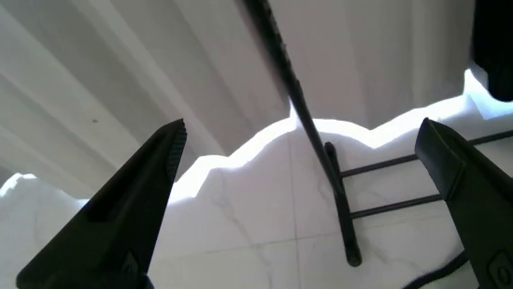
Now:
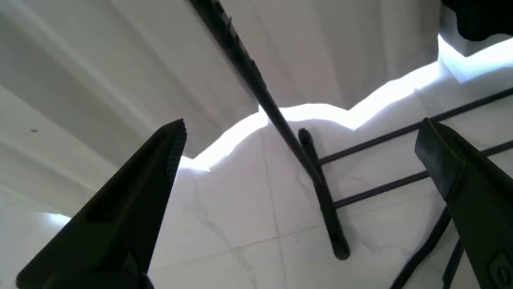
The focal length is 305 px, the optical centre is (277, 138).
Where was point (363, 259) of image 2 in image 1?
[374, 268]
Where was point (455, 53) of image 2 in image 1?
[480, 88]
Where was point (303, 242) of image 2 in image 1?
[319, 246]
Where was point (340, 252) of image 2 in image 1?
[352, 258]
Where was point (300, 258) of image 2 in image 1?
[315, 261]
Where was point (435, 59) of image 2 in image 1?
[461, 93]
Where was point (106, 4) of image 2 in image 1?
[174, 16]
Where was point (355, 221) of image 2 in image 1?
[370, 232]
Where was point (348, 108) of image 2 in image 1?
[370, 129]
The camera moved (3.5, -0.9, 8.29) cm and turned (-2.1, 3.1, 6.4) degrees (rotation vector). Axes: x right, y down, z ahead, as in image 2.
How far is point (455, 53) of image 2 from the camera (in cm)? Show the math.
Match in image 1: (480, 88)
Lens distortion: small
Without the rotation = (480, 88) rotated by (2.1, -3.1, -6.4) degrees = (451, 57)
Shift in x = 451 - 455 = -4 px, too small to triangulate
Estimated depth ≈ 91.3 cm
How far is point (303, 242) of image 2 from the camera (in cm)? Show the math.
Match in image 1: (319, 246)
Lens distortion: small
Without the rotation = (319, 246) rotated by (2.1, -3.1, -6.4) degrees = (313, 229)
Shift in y = 229 - 242 = -13 px
Pixels from centre = 229 - 138 = 91 px
Depth = (focal length * move down - pixels from centre * move ahead) / shift = (305 * (-0.9) - 91 * 8.29) / (-13) = (-274.5 - 754.39) / (-13) = -1028.89 / (-13) = 79.1 cm
